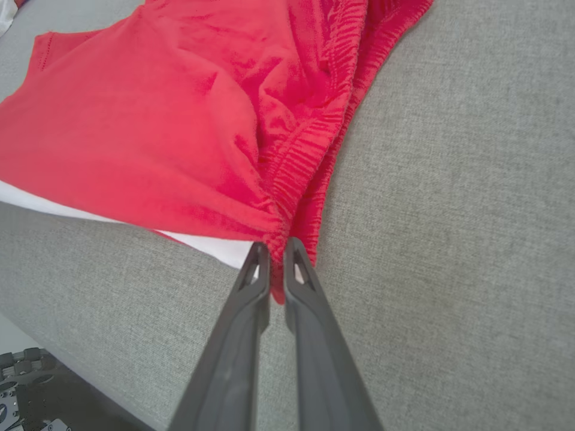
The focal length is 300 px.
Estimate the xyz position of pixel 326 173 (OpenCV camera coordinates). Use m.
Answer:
(0.018, -0.020, 0.140)

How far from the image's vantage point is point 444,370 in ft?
0.36

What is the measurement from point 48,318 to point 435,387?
0.22 m

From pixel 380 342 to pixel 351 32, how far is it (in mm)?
147

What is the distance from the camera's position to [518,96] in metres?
0.13

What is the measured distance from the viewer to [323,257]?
0.440 ft

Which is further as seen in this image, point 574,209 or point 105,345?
point 105,345

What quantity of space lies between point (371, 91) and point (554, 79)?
8.4 centimetres

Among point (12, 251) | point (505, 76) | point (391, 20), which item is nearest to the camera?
point (505, 76)

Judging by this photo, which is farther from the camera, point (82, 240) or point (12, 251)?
point (12, 251)

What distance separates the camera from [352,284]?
0.13 metres

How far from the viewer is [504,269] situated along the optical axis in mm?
113

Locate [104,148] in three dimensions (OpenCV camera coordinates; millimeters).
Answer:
(-113, -41, 178)

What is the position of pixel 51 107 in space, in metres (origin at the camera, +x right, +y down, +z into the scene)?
(-0.170, -0.078, 0.204)

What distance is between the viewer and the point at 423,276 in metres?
0.12

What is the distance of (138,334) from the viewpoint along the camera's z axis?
155 millimetres

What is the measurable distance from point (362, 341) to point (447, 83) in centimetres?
12.9

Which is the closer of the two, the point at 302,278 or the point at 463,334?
the point at 302,278

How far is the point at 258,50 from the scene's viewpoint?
17.7cm

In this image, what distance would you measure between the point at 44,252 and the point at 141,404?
124 mm

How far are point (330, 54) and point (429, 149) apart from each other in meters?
0.07

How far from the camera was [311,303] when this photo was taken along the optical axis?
73 millimetres

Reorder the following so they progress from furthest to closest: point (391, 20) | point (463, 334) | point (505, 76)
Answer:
point (391, 20) → point (505, 76) → point (463, 334)
